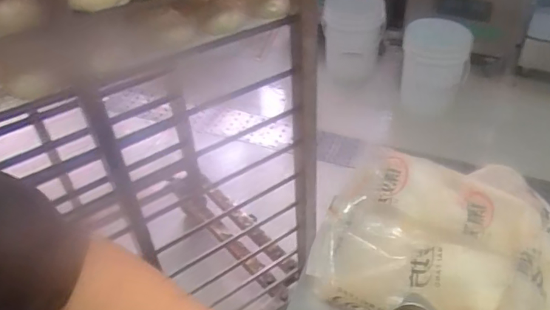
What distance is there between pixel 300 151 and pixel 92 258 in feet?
2.53

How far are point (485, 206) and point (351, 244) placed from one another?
0.657 feet

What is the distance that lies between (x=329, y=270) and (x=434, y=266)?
0.522 ft

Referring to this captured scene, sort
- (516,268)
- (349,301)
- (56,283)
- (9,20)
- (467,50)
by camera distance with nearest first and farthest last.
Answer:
(56,283) < (516,268) < (349,301) < (9,20) < (467,50)

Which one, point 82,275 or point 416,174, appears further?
point 416,174

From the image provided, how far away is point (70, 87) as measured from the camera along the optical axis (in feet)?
2.35

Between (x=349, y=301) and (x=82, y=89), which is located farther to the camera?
(x=82, y=89)

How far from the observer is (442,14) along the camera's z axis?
2363 millimetres

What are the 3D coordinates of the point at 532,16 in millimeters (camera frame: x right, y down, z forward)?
(1079, -581, 1939)

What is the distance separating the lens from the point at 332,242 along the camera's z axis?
0.70 meters

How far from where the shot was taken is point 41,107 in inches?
28.40

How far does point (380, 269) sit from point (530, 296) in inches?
7.31

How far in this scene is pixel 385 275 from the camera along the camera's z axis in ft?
2.01

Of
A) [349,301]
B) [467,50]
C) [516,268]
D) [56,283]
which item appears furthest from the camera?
[467,50]

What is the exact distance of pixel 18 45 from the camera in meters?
0.70

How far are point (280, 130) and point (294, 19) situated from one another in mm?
1366

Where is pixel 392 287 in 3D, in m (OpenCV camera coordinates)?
(0.153, 0.173, 0.611)

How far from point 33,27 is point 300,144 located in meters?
0.56

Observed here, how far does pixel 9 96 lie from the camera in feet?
2.35

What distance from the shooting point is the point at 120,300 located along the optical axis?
0.37 metres

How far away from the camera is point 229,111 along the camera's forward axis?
231.9cm

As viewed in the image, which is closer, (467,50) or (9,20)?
(9,20)

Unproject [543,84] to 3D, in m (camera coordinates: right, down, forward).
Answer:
(1.289, -0.340, 2.201)
